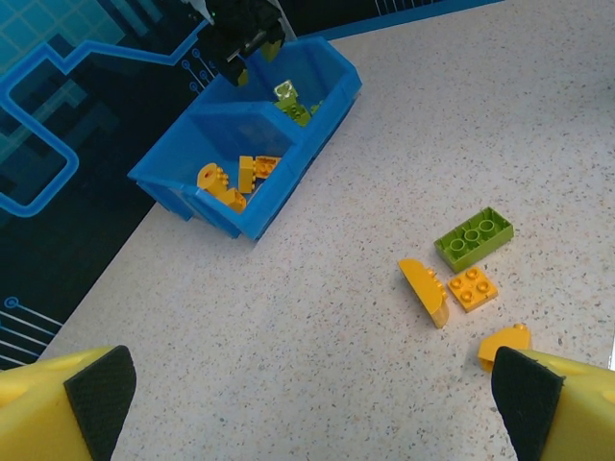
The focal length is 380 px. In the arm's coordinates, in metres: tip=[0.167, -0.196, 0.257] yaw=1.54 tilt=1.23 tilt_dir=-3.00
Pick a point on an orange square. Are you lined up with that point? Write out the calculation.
Orange square: at (471, 289)
Spot straight below the gripper: below the image
Error right in the image ≈ 0.041 m
Error up in the image ≈ 0.144 m
Image right, in the arm's axes = (cos(yaw), sin(yaw)) = (cos(1.54), sin(1.54)) = (0.031, 1.000)
Image up, in the arm's axes = (-sin(yaw), cos(yaw)) = (-1.000, 0.031)
Move = error right * image right + error up * image up = 0.041 * (0.031, 1.000) + 0.144 * (-1.000, 0.031) = (-0.143, 0.045) m
Target = tip + move = (0.167, -0.196) + (-0.143, 0.045) = (0.024, -0.151) m
Distance to move = sqrt((-0.143)^2 + 0.045^2) = 0.150 m
Lined up (within 0.02 m)? 0.150 >= 0.02, so no
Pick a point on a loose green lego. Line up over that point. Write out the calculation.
Loose green lego: at (473, 237)
Spot straight below the gripper: below the image
Error right in the image ≈ 0.056 m
Error up in the image ≈ 0.195 m
Image right, in the arm's axes = (cos(yaw), sin(yaw)) = (cos(1.54), sin(1.54)) = (0.031, 1.000)
Image up, in the arm's axes = (-sin(yaw), cos(yaw)) = (-1.000, 0.031)
Move = error right * image right + error up * image up = 0.056 * (0.031, 1.000) + 0.195 * (-1.000, 0.031) = (-0.193, 0.062) m
Target = tip + move = (0.167, -0.196) + (-0.193, 0.062) = (-0.026, -0.134) m
Distance to move = sqrt((-0.193)^2 + 0.062^2) = 0.203 m
Lined up already (within 0.02 m)? 0.203 >= 0.02, so no
